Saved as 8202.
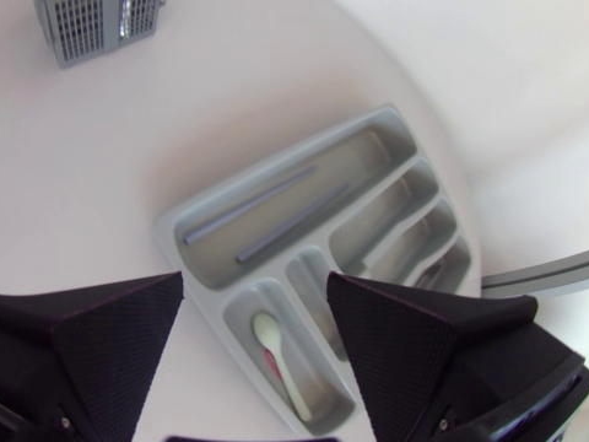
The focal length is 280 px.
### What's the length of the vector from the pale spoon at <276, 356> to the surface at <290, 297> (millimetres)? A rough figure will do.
69

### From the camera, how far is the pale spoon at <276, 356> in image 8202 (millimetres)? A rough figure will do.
253

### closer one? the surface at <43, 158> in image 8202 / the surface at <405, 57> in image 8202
surface at <43, 158> in image 8202

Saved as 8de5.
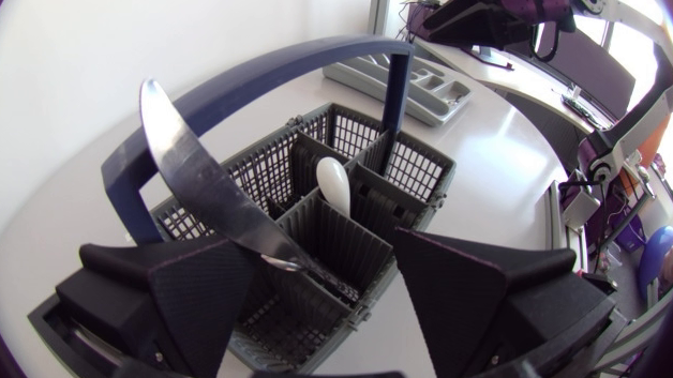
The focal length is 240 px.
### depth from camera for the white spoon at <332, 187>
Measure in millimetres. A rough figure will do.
176

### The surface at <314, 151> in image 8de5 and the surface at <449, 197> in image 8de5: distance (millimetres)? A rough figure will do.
223

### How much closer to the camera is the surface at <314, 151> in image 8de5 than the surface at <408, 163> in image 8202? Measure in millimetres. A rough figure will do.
116

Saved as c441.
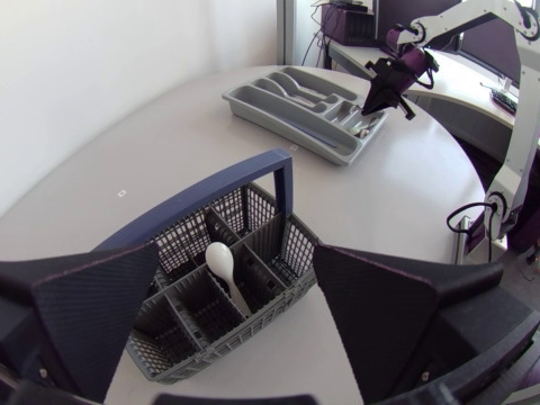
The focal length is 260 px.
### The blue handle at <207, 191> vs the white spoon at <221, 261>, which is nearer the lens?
blue handle

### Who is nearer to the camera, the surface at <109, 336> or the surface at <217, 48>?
surface at <109, 336>

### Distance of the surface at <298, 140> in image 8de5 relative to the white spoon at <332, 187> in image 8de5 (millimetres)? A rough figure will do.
82

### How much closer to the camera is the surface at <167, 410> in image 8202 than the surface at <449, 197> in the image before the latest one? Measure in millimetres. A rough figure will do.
138

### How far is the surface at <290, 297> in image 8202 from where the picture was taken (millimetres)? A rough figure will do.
240

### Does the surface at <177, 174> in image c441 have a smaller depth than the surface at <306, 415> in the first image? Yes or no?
No.

